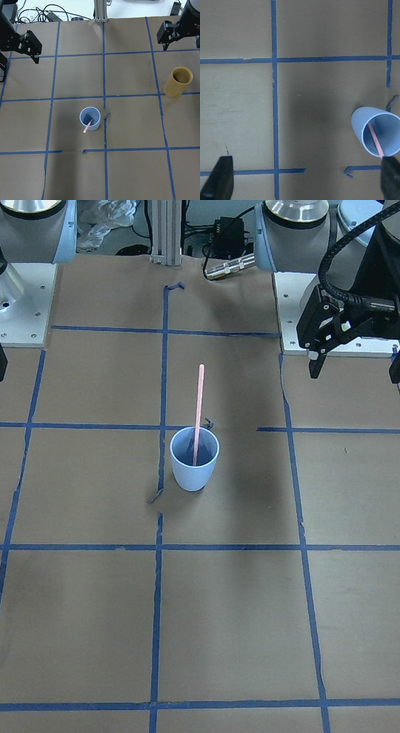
1. what's the forward distance to the cup @ <379, 132> from the fingertips along the gripper's pointing direction
Report lengths in mm.
328 mm
2. How far sideways must you move the gripper to be aligned with the cup @ <379, 132>, in mm?
177 mm right
